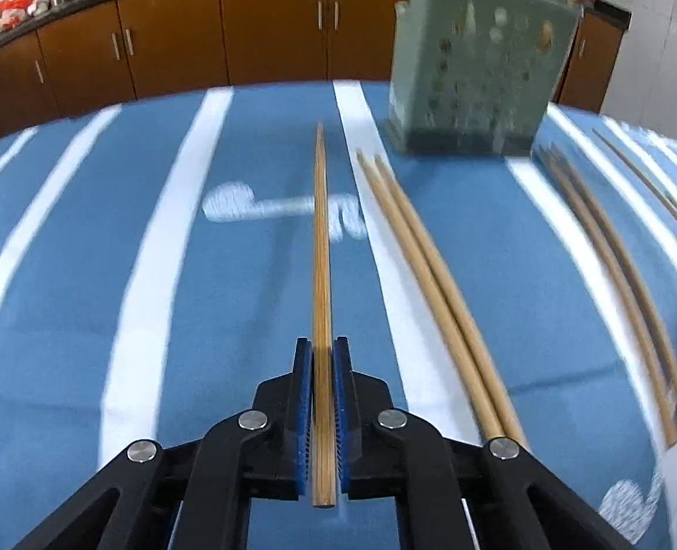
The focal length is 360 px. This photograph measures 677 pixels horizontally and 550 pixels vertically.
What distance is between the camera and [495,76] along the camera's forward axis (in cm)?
21.0

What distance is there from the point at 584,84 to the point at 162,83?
1968 millimetres

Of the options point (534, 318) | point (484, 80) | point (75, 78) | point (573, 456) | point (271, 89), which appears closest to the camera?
point (573, 456)

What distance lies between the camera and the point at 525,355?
155mm

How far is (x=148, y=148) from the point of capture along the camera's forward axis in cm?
25.7

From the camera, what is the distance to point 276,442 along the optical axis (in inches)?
2.77

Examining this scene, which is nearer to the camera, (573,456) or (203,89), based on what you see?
(573,456)

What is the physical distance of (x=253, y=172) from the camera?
23.5 cm

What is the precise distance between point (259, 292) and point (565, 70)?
74.42 inches

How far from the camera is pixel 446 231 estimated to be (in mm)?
207

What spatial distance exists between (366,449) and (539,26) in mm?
266

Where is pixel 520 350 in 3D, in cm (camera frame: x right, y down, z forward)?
(8.8, 3.7, 15.7)

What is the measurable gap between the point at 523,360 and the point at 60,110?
1.666 meters

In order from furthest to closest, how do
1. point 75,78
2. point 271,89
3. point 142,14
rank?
point 75,78, point 142,14, point 271,89

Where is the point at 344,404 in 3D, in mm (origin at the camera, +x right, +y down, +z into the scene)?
(2, 30, 79)

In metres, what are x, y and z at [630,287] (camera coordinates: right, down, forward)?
(0.198, 0.011, 0.185)

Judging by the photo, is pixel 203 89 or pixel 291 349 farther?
pixel 203 89

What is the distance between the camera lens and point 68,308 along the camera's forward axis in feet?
0.511

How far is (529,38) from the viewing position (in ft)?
0.603

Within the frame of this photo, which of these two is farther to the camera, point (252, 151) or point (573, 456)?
point (252, 151)

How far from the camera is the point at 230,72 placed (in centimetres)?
114.6

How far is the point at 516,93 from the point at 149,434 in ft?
1.008

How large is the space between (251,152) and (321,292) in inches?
6.16
